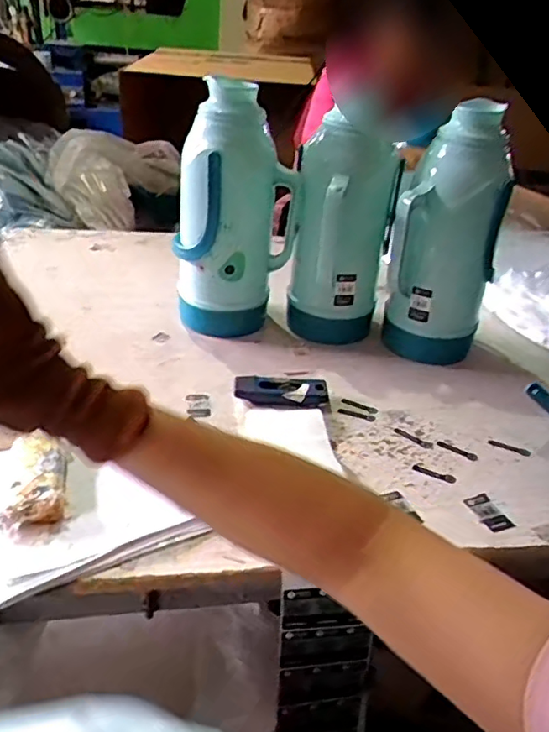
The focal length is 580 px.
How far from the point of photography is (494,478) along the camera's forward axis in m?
0.738

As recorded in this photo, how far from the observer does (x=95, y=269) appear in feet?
3.925

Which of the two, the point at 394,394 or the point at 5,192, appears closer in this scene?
the point at 394,394

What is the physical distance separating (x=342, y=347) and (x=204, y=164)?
0.375 metres

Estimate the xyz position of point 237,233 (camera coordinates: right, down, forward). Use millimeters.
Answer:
(-60, -213, 942)

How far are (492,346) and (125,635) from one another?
2.468ft

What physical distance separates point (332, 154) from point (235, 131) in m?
0.158

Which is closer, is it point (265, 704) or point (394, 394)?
point (265, 704)

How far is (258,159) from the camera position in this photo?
3.075 feet

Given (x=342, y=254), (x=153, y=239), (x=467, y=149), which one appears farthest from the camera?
(x=153, y=239)

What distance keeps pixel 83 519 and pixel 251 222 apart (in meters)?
0.552

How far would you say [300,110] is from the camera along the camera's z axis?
1.982 m

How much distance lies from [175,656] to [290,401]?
0.360 meters

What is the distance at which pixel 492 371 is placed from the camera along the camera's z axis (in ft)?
3.152

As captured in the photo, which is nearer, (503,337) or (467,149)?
(467,149)

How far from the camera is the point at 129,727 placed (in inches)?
12.97

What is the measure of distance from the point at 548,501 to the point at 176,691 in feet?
1.670

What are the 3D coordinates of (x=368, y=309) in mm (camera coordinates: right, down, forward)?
(163, -98, 1011)

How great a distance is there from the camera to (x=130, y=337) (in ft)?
3.249

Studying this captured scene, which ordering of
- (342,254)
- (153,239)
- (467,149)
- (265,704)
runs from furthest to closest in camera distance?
(153,239)
(342,254)
(467,149)
(265,704)

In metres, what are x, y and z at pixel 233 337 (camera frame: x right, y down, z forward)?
(-0.071, -0.049, 1.016)

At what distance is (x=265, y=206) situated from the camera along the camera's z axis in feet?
3.239

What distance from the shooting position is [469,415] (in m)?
0.850
